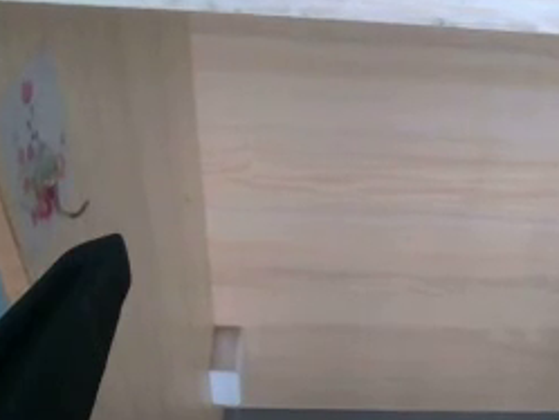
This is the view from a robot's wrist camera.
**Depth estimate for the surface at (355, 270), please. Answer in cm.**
98.1

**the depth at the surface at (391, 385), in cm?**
114.2

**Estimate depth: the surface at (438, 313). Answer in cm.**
103.5

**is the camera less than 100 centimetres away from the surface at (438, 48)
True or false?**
true

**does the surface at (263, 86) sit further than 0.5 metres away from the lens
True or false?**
true

